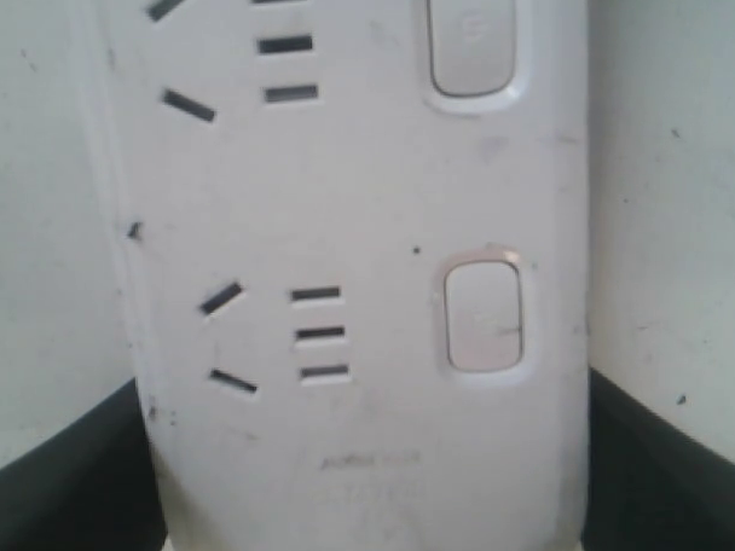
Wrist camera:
Of point (11, 526) and point (683, 268), the more remote from the camera is point (683, 268).
The distance between the lens and point (68, 282) is 11.9 cm.
The camera sees point (352, 331) at a depth of 7.8 cm.
The distance between the camera and point (498, 482) comes out to 8.5 cm.
